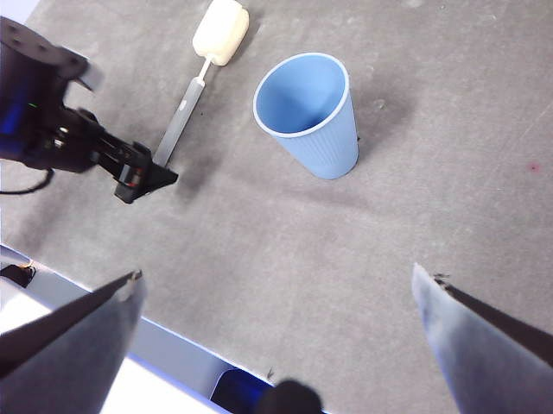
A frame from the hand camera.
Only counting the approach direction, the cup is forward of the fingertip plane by 11in.
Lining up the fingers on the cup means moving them 1in to the right and 0in up.
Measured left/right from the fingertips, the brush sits 5in to the left.
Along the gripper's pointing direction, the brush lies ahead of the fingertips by 16in.
